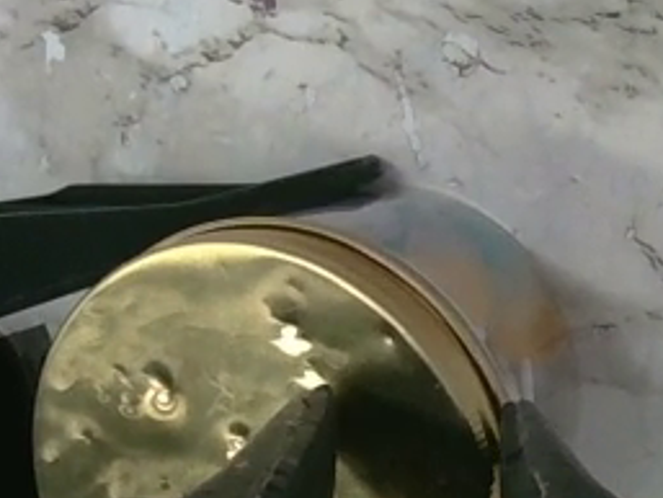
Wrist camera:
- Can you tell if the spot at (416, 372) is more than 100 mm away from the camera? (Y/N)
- Y.
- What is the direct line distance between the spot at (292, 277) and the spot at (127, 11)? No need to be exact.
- 110 mm.
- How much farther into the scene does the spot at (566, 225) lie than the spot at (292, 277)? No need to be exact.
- 46 mm.
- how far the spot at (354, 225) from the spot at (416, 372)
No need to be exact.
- 33 mm.
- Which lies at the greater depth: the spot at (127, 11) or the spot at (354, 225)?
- The spot at (127, 11).
